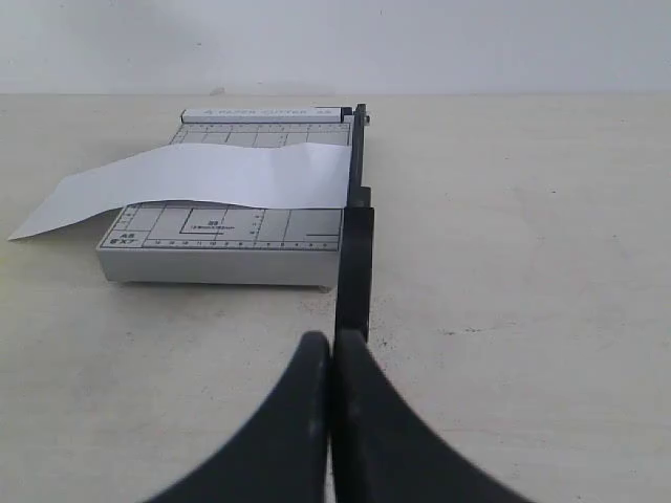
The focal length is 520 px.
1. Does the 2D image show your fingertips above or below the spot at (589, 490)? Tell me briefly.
In the 2D image, the fingertips are above the spot at (589, 490).
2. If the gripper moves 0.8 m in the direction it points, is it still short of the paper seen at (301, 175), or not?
No.
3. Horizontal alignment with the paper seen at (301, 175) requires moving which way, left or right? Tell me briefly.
Pretty sure it's left.
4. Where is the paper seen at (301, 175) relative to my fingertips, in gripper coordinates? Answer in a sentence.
The gripper should go 0.023 m left, 0.038 m down and 0.328 m forward.
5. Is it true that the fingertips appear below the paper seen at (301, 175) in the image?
Yes.
